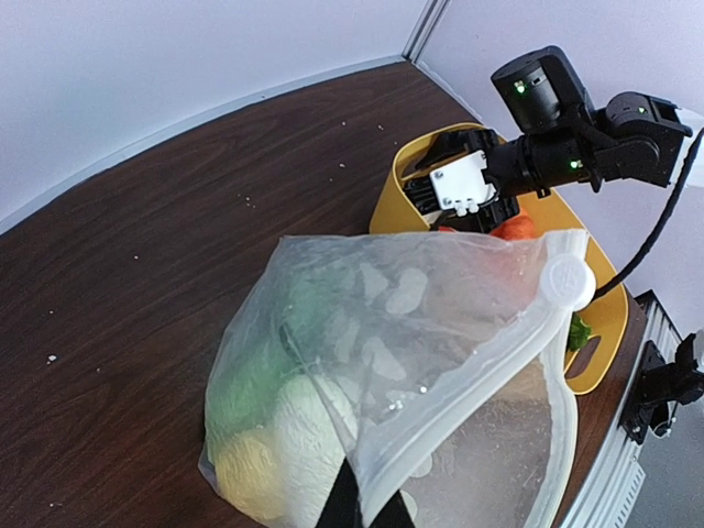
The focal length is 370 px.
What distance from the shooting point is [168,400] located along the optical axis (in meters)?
0.29

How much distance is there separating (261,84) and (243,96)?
3.5 cm

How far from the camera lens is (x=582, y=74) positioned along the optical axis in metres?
0.49

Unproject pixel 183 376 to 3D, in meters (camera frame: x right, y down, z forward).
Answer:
(-0.165, 0.094, 0.309)

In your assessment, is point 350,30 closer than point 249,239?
No

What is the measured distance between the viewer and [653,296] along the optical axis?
1.976ft

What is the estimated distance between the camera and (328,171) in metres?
0.47

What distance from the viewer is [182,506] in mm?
258

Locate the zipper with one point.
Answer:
(484,375)

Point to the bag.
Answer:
(418,331)

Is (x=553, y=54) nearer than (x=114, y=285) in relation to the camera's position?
Yes

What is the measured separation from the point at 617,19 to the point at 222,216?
0.66 metres

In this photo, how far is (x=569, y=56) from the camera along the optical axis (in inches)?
19.28

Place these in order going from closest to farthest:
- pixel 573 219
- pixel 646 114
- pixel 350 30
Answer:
pixel 646 114 < pixel 573 219 < pixel 350 30

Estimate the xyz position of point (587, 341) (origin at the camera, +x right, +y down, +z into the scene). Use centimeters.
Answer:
(27.9, 8.1, 39.3)

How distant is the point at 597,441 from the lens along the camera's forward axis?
415 mm

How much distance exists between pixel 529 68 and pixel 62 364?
495 mm

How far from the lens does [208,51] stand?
1.252ft

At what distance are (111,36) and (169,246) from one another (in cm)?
24.1
